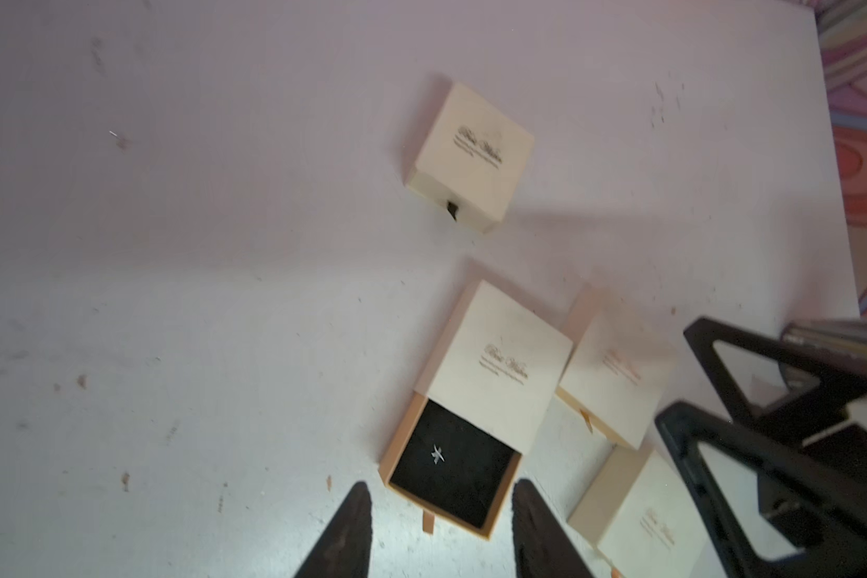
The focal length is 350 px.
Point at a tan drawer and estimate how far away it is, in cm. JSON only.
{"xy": [403, 432], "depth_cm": 25.0}
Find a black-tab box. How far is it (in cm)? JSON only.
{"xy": [474, 155], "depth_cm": 27.0}
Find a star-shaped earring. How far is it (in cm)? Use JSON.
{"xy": [437, 453], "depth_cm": 25.5}
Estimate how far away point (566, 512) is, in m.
0.303
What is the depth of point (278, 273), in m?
0.255
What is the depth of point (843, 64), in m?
0.499
